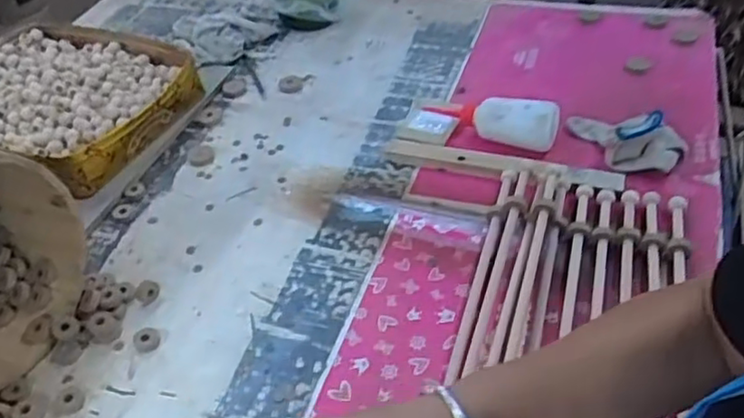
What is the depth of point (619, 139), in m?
0.786
